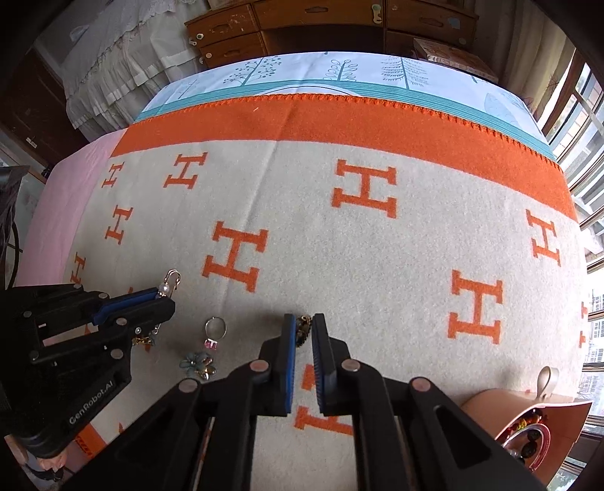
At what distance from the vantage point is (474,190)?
0.463 feet

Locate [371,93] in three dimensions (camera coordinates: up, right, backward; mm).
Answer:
(178, 73, -192)

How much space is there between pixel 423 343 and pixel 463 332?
3.0 cm

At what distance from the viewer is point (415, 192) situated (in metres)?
0.150

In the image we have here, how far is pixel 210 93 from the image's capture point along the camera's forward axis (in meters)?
0.248

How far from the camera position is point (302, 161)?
0.174 metres

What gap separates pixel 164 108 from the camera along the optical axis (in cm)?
26.8

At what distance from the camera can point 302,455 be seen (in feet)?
0.367

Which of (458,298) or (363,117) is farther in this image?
(363,117)

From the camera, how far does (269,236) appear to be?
16.0 centimetres

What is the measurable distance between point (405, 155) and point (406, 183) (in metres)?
0.029

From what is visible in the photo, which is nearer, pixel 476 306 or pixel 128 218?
pixel 476 306

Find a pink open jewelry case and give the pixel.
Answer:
[529,434]

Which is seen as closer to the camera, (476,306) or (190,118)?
(476,306)

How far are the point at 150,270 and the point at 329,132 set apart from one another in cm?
19.9

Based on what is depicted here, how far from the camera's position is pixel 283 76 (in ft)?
0.744

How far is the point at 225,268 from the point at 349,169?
0.118m

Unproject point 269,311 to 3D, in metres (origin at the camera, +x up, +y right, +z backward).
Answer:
(-0.033, -0.021, -0.144)
